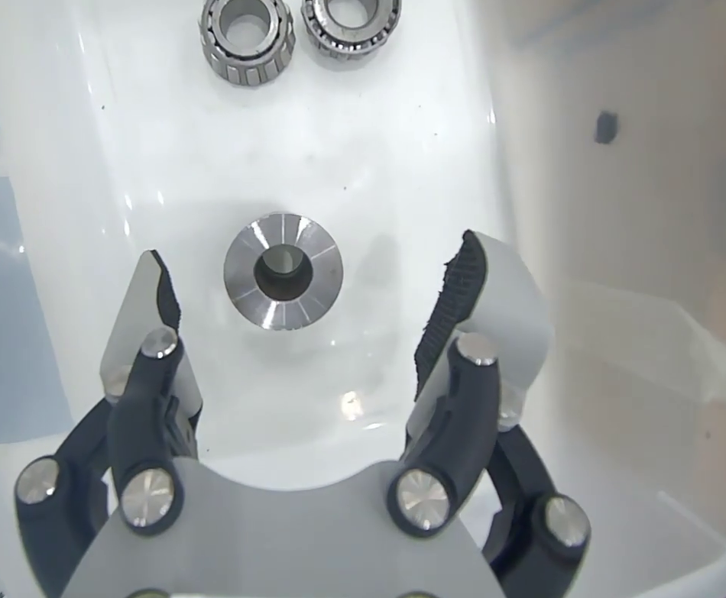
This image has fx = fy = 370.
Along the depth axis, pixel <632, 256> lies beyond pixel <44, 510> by 0.064 meters.
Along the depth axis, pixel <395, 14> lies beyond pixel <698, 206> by 0.028 meters.
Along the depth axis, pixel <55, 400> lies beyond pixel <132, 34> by 0.036 meters.
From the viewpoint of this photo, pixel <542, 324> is 0.091 meters away.
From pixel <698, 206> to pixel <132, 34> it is 0.202 meters.
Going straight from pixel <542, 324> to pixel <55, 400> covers 0.204 meters.
